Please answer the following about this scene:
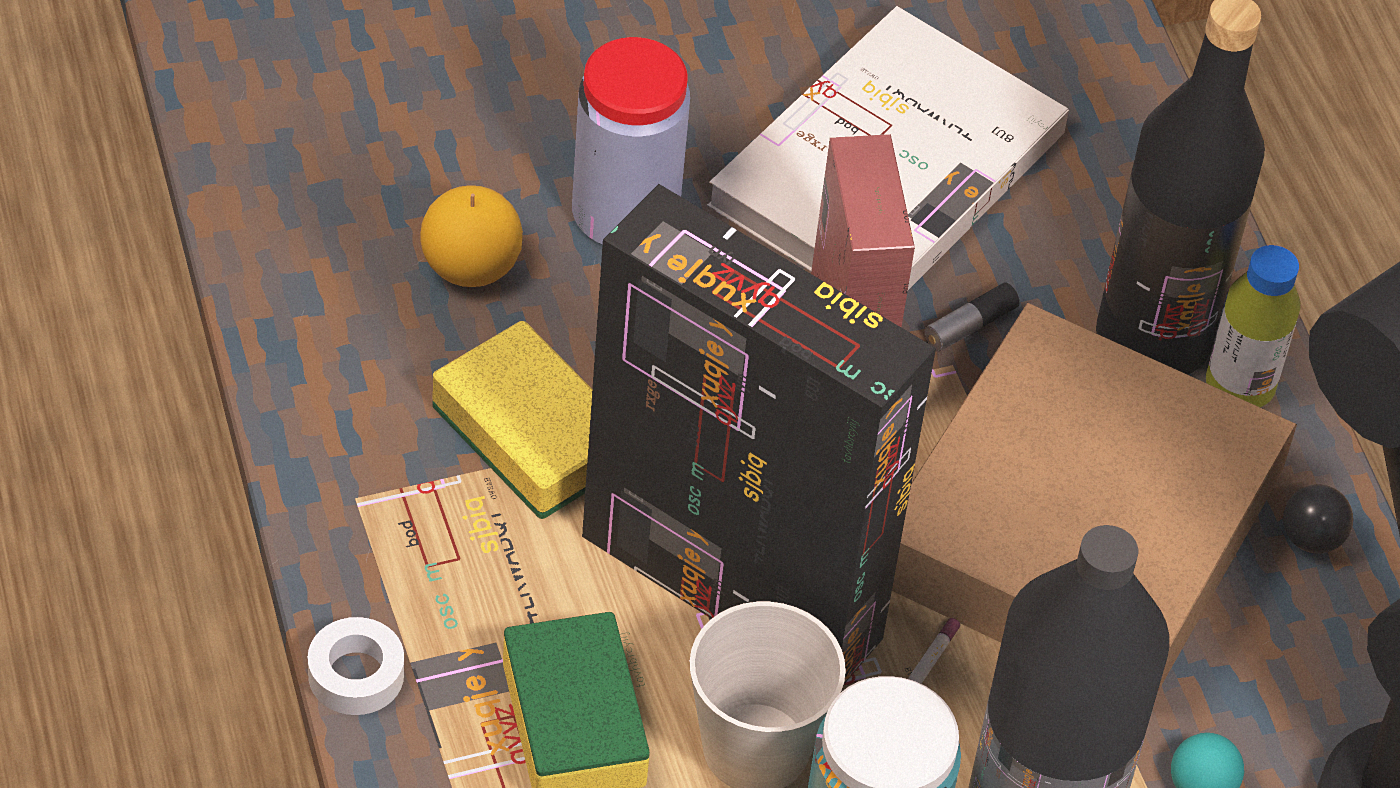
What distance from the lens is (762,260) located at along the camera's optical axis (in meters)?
2.14

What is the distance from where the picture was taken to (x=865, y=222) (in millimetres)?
2309

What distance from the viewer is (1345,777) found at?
225.1 cm

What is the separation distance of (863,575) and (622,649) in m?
0.15

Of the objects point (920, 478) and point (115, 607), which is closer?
point (920, 478)

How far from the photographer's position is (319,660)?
2274mm

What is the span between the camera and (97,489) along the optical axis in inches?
124.22

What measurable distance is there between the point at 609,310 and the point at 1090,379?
0.37 m

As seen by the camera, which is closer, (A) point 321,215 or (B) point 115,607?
(A) point 321,215

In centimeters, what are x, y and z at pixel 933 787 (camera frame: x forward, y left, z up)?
(212.0, -12.8, -21.6)

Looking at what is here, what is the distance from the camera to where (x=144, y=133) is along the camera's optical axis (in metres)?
3.39

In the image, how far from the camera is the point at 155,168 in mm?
3369

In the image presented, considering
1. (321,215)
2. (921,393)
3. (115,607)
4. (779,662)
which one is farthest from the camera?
(115,607)

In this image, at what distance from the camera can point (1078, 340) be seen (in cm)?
241.6

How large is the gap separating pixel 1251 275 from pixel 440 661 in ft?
1.81

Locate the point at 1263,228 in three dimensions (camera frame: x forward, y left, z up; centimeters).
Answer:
(341.0, -49.8, 14.6)

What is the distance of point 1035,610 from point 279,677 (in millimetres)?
1142

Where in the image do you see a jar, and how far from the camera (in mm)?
[628, 131], 2411 mm
